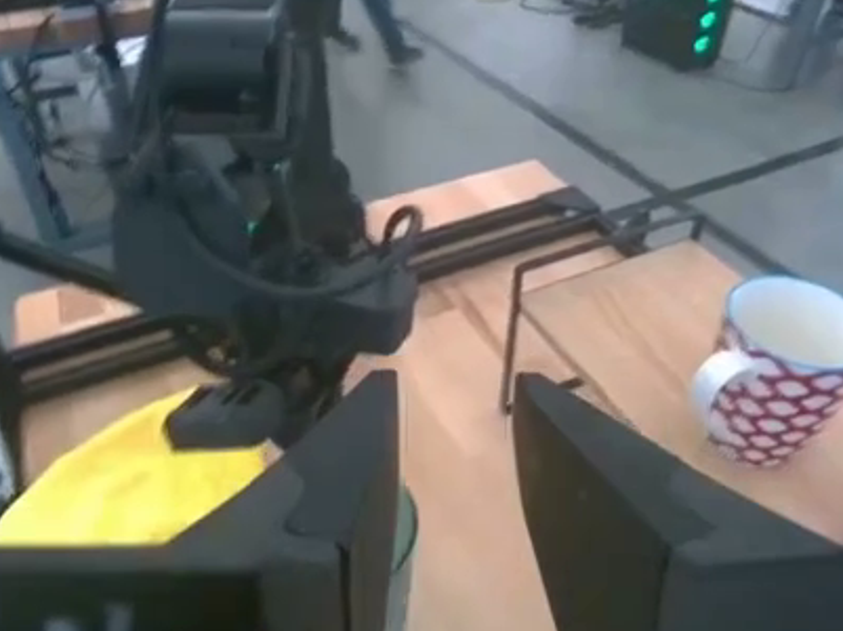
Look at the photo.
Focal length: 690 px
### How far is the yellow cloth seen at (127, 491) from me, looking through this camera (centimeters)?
60.4 cm

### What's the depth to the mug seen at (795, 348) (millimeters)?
411 mm

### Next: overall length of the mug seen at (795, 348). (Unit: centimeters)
12.7 cm

